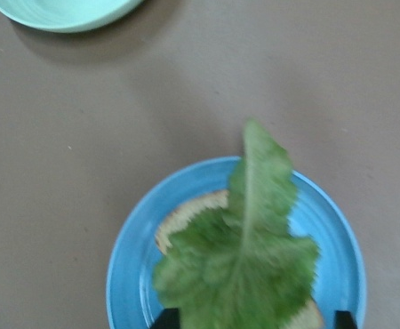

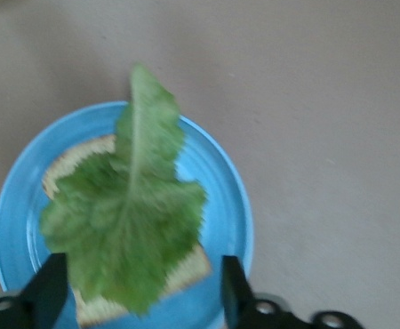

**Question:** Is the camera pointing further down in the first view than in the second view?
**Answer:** no

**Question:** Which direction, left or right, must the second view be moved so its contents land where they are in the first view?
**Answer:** right

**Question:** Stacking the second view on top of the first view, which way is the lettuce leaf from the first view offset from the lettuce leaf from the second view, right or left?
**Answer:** right

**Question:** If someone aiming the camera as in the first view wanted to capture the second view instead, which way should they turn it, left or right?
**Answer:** right

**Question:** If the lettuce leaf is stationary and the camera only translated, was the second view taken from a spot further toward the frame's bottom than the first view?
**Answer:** yes

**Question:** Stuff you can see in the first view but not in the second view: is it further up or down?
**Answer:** up

